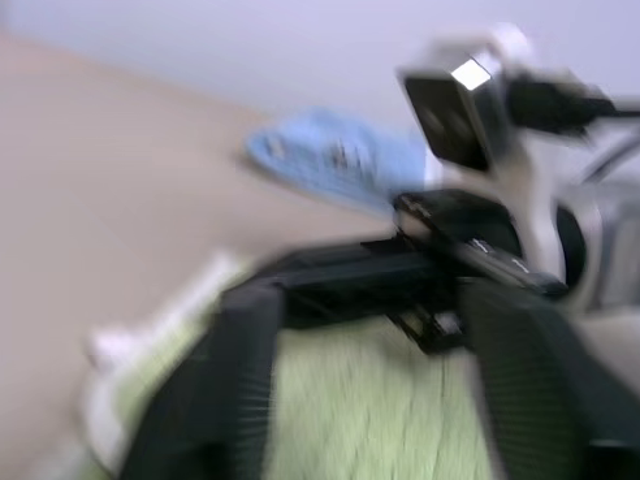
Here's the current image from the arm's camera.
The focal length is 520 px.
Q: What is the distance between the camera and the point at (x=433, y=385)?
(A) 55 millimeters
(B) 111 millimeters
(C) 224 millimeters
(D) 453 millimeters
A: (C)
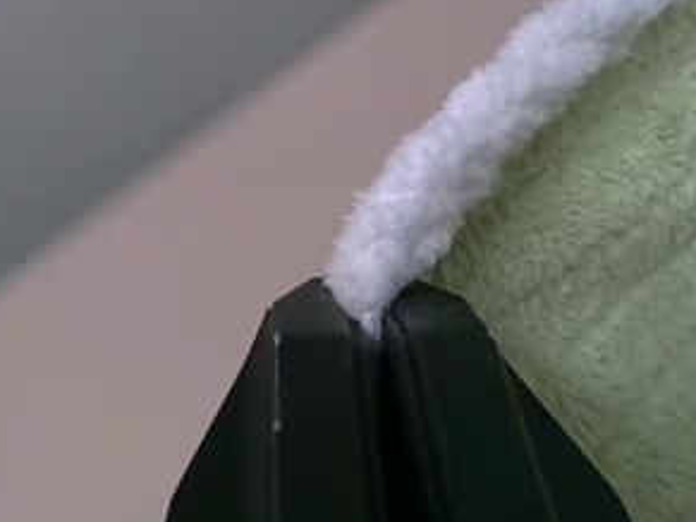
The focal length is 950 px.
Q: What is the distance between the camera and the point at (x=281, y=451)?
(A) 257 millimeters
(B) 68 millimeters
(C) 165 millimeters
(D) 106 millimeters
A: (B)
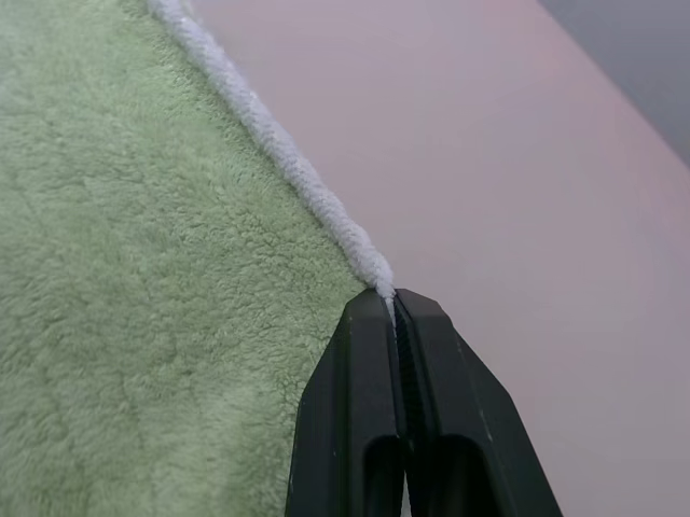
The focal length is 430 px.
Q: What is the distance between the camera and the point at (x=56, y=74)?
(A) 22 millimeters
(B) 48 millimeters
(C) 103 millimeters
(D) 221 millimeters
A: (C)
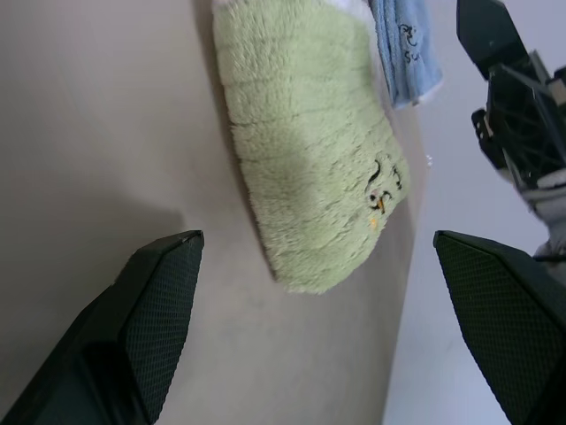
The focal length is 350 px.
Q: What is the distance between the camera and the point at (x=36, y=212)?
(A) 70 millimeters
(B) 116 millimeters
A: (A)
